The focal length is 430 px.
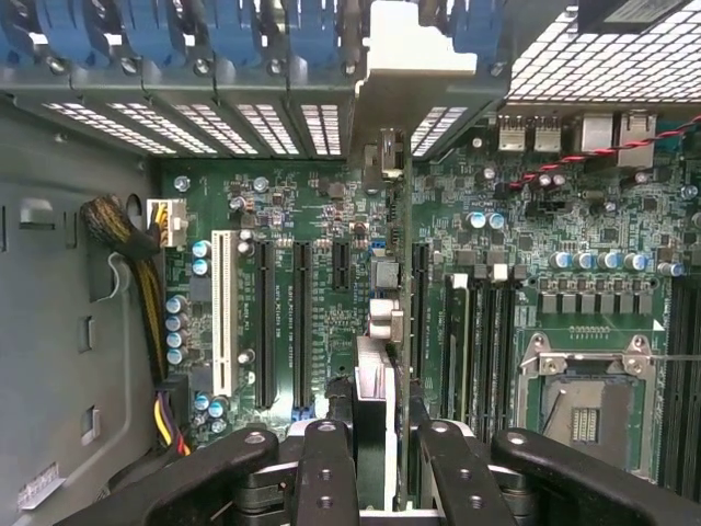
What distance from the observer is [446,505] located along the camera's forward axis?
0.075 m

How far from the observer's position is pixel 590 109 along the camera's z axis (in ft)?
0.640

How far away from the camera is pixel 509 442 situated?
10.1 cm

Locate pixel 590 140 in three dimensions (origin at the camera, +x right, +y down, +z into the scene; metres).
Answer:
(0.114, -0.060, 0.202)

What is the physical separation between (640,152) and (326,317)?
17.3 centimetres

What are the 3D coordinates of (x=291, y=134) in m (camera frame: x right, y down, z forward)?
(-0.023, -0.054, 0.174)

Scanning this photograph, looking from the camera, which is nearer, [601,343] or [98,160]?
[98,160]

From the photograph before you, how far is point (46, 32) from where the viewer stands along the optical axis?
0.106 metres

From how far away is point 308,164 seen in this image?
22.9cm

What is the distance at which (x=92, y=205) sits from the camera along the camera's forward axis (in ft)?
0.537

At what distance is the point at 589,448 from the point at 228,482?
8.84 inches

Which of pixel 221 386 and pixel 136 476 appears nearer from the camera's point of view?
pixel 136 476

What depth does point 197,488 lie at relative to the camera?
85 millimetres

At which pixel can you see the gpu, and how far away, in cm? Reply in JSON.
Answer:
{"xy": [383, 330], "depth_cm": 13.7}

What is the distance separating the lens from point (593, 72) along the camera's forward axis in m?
0.156

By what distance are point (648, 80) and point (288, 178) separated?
16.3 cm

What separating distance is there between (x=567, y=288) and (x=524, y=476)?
0.163 metres

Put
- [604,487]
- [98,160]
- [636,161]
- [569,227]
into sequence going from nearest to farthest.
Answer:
[604,487]
[98,160]
[636,161]
[569,227]

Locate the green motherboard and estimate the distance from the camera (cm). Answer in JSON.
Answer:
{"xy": [319, 275], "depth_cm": 23.3}
